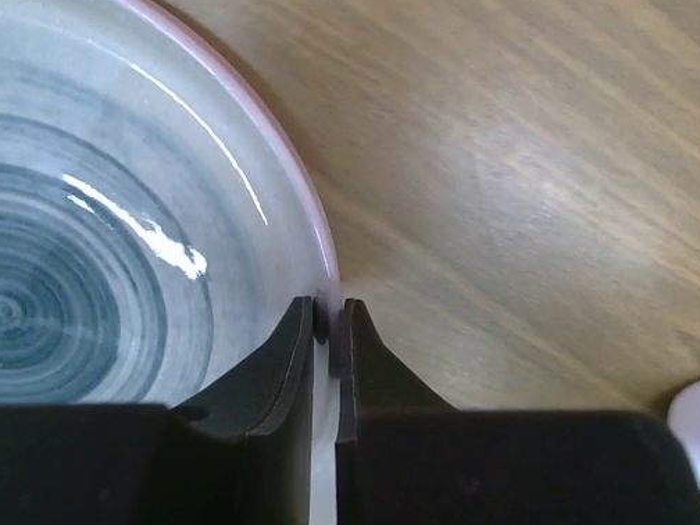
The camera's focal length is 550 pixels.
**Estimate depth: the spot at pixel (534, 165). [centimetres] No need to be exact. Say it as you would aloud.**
Fifteen centimetres

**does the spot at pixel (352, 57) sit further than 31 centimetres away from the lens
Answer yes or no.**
No

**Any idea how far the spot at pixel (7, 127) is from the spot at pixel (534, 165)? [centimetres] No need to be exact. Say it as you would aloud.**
Fourteen centimetres

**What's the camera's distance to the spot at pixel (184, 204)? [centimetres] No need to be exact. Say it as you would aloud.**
Fourteen centimetres

